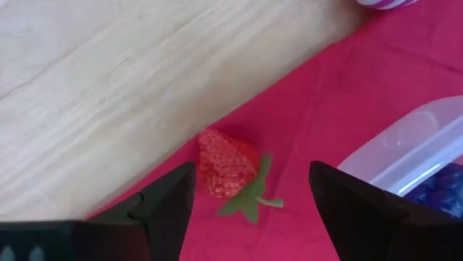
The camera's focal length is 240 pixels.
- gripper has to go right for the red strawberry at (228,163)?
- no
